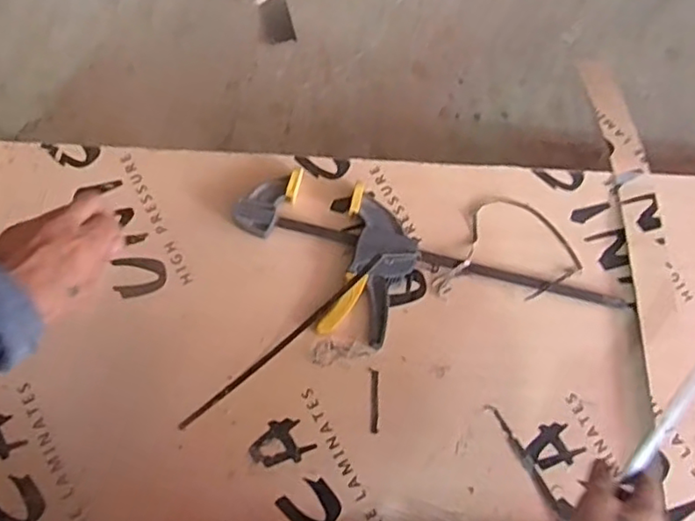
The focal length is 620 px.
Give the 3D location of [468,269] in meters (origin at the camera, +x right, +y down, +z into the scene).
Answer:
(0.141, 0.011, 0.719)

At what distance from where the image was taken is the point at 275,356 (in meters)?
0.680

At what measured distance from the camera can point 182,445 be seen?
2.120 ft

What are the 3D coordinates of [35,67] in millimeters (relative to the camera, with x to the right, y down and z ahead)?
(-524, -324, 1036)

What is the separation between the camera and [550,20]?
101.9 centimetres

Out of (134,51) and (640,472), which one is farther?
(134,51)

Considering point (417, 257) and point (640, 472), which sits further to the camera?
point (417, 257)

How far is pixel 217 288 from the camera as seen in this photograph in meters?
0.699

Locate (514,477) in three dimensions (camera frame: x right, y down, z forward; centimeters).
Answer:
(17.9, 23.2, 65.9)

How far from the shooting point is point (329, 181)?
29.36 inches

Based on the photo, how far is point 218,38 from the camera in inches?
41.04

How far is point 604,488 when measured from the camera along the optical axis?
1.772 ft

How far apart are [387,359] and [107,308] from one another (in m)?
0.315

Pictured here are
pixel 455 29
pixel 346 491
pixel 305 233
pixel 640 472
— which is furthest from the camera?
pixel 455 29

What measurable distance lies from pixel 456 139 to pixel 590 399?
455 mm

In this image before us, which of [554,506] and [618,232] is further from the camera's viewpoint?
[618,232]

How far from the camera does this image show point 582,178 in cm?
77.2

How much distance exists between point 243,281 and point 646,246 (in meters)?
0.486

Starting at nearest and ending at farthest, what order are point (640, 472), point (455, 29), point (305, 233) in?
point (640, 472) < point (305, 233) < point (455, 29)

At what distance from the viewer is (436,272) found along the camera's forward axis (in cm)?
71.7

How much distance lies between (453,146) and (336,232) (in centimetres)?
33.4

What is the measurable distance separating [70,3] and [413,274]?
0.812m

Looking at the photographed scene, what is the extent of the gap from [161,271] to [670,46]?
2.849ft
